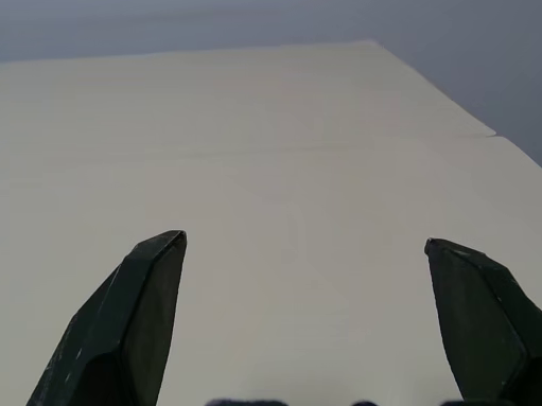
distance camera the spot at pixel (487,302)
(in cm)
It's roughly 9 centimeters from the lens.

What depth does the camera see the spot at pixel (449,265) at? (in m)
Approximately 0.10 meters.

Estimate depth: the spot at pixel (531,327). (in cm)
Depth: 8 centimeters.

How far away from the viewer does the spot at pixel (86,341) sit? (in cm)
It's 7 centimeters away.

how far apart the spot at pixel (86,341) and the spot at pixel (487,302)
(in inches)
It comes to 3 inches.

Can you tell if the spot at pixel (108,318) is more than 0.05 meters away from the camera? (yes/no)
yes

